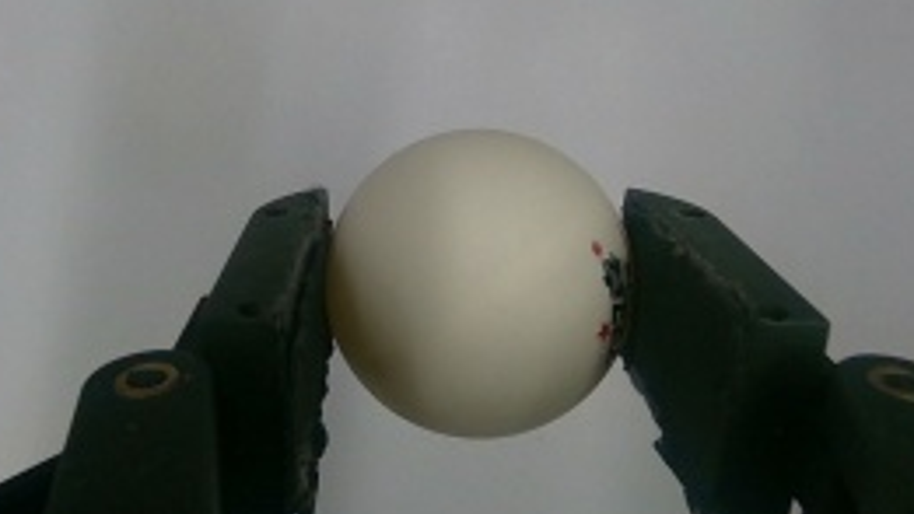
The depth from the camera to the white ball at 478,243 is 7.9 cm.
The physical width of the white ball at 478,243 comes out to 3.3 cm.
